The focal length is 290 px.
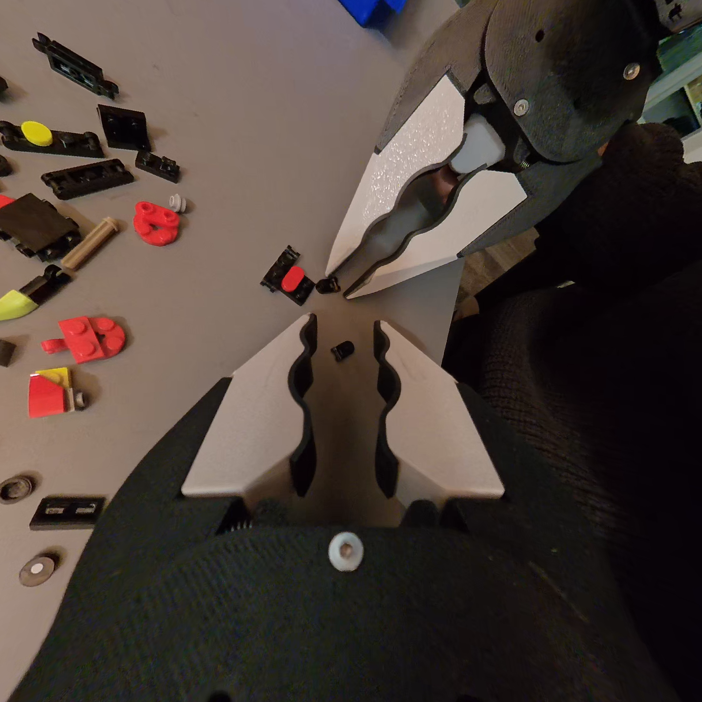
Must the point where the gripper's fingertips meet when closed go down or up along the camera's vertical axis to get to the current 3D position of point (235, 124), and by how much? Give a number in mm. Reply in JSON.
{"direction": "up", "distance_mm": 111}

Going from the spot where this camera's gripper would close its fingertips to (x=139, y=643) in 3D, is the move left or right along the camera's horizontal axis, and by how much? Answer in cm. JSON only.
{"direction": "left", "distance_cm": 2.9}

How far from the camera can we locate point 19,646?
0.284 feet

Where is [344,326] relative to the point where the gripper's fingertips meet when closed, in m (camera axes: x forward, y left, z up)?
(0.022, 0.004, 0.000)

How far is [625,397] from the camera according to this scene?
0.537 ft

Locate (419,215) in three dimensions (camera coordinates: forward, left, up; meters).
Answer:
(0.235, -0.055, 0.108)

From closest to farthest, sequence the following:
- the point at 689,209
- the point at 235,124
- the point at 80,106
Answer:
the point at 80,106, the point at 235,124, the point at 689,209

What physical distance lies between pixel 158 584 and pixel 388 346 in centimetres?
9.0

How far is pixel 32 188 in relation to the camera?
0.111 metres

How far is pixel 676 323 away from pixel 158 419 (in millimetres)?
268

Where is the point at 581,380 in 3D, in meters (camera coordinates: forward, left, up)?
(0.183, -0.143, -0.018)

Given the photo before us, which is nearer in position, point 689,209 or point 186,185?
point 186,185

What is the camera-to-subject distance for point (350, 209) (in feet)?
0.494

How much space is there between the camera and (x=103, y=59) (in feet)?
0.440

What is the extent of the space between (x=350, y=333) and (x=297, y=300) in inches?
1.49

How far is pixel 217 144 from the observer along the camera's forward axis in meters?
0.155

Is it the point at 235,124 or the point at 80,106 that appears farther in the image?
the point at 235,124

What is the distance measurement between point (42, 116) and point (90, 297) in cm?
7.6

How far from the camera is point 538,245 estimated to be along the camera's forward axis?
0.308 m

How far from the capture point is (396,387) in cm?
9.5

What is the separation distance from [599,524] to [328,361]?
0.501ft

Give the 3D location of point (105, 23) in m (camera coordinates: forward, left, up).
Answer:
(0.138, 0.115, 0.153)

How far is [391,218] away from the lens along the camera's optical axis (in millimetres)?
217

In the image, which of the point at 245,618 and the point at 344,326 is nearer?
the point at 245,618

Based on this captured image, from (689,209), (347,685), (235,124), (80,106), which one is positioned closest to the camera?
(347,685)

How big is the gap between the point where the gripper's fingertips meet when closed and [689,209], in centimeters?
26.5

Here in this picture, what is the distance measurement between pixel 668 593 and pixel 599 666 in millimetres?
138
